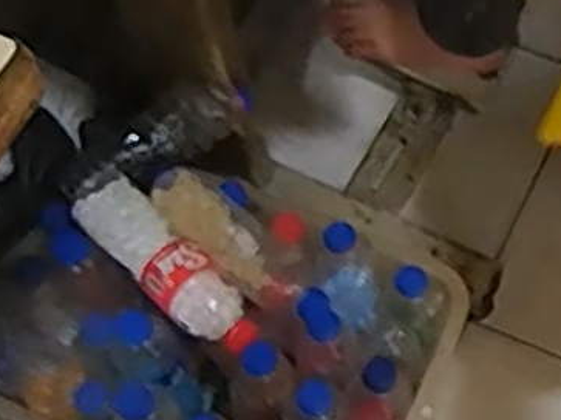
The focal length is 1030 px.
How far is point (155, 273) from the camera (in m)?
0.926
